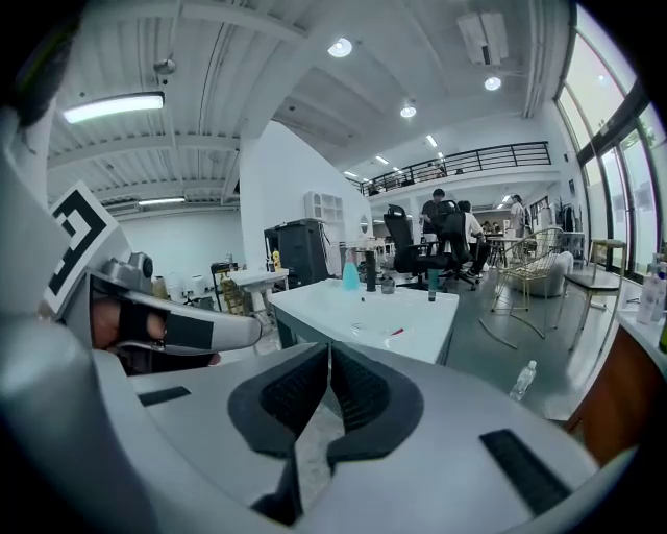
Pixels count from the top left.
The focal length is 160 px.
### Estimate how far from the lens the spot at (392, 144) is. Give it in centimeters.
529.4 centimeters

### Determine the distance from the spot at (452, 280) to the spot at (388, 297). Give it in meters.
2.183 meters

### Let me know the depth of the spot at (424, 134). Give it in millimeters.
4393 millimeters

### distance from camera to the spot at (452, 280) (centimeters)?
204.1 centimeters

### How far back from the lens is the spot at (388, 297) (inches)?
23.1 inches

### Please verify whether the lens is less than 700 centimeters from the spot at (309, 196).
Yes

